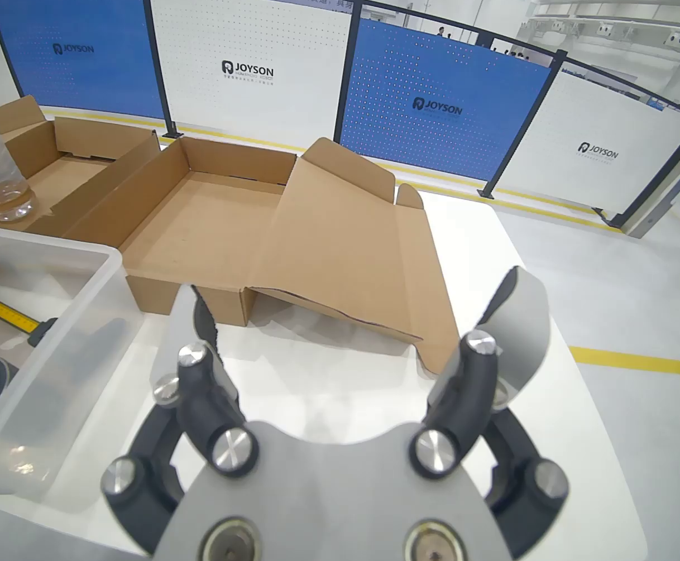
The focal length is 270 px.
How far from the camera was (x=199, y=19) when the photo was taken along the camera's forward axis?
1.692m

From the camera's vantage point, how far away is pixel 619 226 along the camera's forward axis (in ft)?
7.673

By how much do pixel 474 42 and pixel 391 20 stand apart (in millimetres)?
610

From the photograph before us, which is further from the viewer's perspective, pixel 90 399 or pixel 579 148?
pixel 579 148

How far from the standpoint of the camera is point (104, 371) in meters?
0.241

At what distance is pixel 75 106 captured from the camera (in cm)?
215.2

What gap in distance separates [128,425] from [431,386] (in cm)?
29.9

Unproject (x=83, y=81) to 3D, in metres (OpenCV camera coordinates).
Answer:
(-2.188, -1.688, 1.991)

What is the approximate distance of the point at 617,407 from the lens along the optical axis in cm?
112.1

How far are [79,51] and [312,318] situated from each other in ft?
10.356

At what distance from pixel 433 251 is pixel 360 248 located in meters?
0.149

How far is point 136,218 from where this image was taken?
0.377 metres

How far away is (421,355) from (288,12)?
7.790 ft

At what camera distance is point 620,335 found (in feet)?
4.638

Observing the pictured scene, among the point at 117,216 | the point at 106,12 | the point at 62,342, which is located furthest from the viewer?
the point at 106,12

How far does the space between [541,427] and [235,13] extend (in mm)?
2614

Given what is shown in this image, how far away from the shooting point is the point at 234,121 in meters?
2.207

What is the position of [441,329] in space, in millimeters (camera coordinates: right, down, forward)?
(131, 63, 347)

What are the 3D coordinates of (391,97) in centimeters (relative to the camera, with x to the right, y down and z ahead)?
(40.3, -141.1, 198.6)

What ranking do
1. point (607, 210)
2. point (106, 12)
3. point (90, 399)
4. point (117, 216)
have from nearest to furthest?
point (90, 399)
point (117, 216)
point (106, 12)
point (607, 210)

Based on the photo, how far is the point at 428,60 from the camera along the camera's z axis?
5.833 feet

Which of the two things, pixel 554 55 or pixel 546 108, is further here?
pixel 546 108

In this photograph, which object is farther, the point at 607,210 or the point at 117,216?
the point at 607,210
